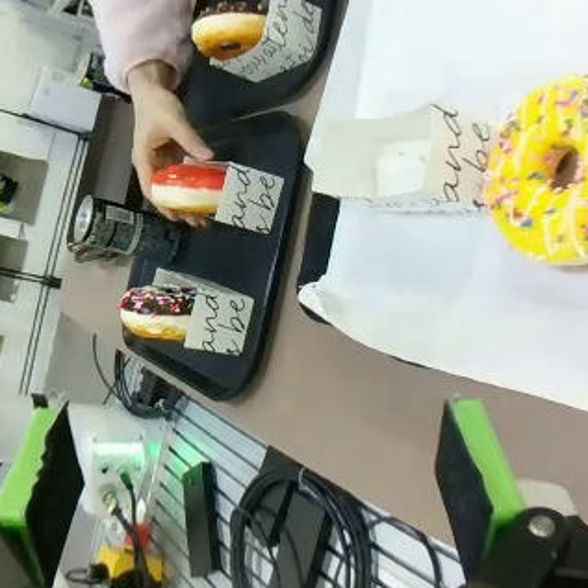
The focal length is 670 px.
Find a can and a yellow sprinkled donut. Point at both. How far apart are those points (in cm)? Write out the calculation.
Can: at (106, 225), depth: about 69.3 cm
Yellow sprinkled donut: at (562, 184), depth: about 29.1 cm
Difference in the image plane: about 29.0 cm
Depth difference = 69.3 - 29.1 = 40.2 cm
Distance = sqrt(difference in the image plane^2 + depth difference^2) = sqrt(29.0^2 + 40.2^2) = 49.6 cm
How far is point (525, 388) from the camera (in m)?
0.306
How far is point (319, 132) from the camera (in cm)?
48.4
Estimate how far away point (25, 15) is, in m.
3.935
